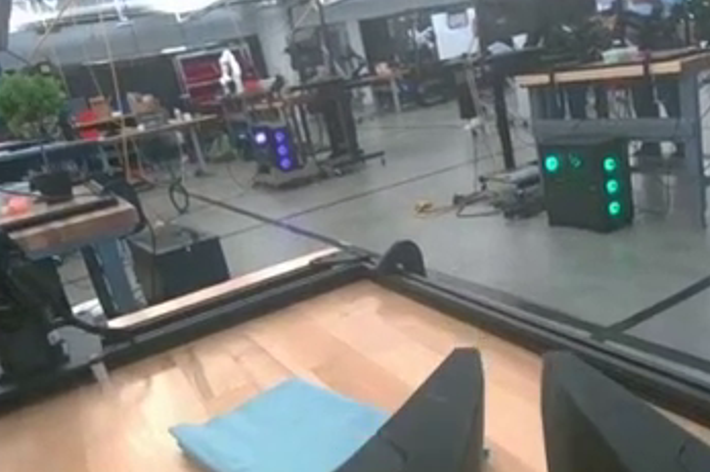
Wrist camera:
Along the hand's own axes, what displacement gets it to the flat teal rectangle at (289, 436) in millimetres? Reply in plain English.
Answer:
129 mm left, 219 mm down and 309 mm forward, relative to the hand.
